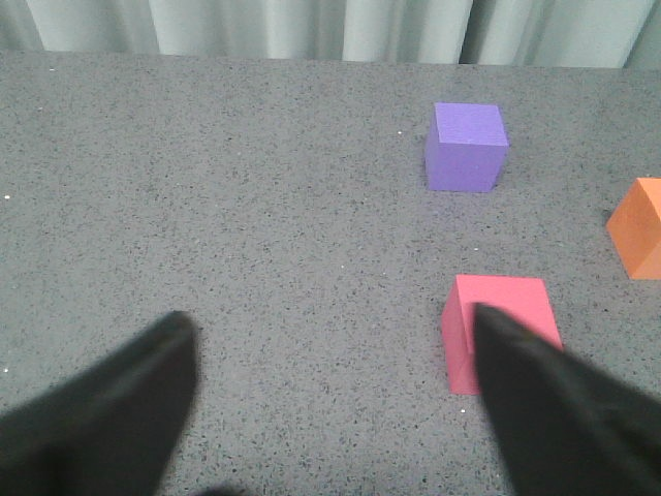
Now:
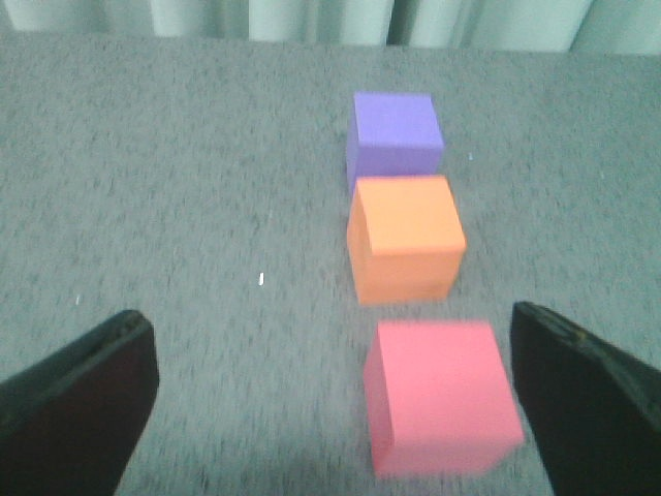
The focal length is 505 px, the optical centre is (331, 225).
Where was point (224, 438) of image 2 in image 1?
[339, 356]
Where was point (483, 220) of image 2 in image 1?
[541, 209]
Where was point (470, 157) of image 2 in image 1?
[530, 158]
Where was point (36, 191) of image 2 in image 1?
[191, 179]
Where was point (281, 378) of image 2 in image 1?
[379, 319]
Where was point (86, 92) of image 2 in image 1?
[219, 104]
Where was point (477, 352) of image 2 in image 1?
[532, 298]
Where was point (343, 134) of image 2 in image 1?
[422, 137]
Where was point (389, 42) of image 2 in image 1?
[461, 61]
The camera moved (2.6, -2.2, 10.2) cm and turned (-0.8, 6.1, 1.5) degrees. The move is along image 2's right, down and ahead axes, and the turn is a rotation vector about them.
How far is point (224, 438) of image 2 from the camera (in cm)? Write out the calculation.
In image 1: (339, 356)
Lens distortion: small
Without the rotation = (339, 356) rotated by (0.8, -6.1, -1.5) degrees = (289, 349)
Shift in y = 349 − 438 = -89 px
Pixels from centre = 349 − 225 = 124 px
Depth = (focal length × move down − pixels from centre × move ahead) ÷ shift = (505 × (-2.2) − 124 × 10.2) ÷ (-89) = (-1111 − 1264.8) ÷ (-89) = -2375.8 ÷ (-89) = 26.7 cm
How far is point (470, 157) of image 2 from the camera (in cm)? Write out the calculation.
In image 1: (530, 158)
Lens distortion: small
Without the rotation = (530, 158) rotated by (0.8, -6.1, -1.5) degrees = (469, 149)
Shift in y = 149 − 157 = -8 px, too small to triangulate
Depth by eye ≈ 43.9 cm
